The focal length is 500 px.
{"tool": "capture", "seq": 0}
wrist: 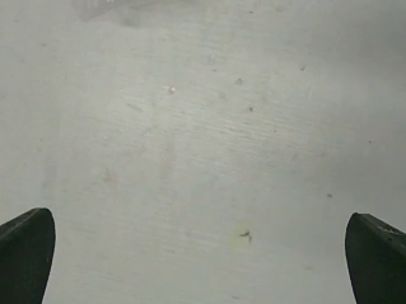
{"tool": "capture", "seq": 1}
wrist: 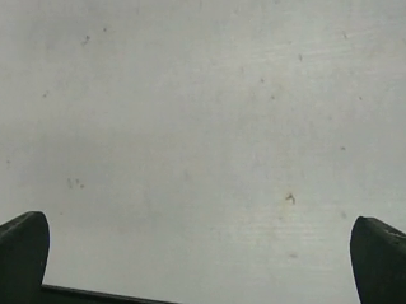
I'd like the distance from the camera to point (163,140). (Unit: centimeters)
48.0
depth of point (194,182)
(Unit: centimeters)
46.6
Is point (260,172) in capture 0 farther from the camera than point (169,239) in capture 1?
no
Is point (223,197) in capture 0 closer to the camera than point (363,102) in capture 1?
yes
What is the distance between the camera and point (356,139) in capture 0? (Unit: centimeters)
29.4
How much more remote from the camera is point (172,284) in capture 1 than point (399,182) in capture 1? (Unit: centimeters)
10.9
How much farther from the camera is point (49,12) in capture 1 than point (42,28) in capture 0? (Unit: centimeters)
21.2
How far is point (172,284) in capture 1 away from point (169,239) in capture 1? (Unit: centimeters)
4.4
